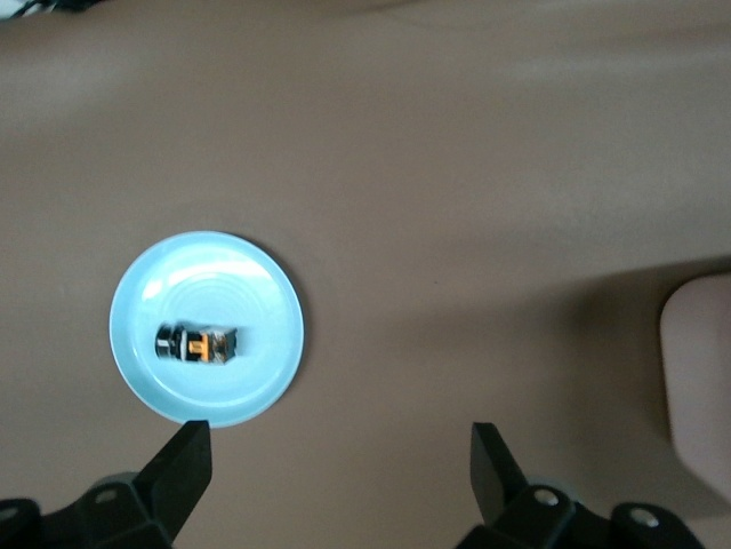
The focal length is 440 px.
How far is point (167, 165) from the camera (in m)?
0.427
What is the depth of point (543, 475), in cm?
44.2
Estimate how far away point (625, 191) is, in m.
0.424
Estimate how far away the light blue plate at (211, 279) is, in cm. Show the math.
Real size ≈ 18.5 cm
Opposite edges: (110, 329), (303, 329)
Size in pixels = 303 − 110 = 193 px
Distance from the camera = focal length × real size / size in pixels = 440 × 18.5 / 193 = 42.2 cm
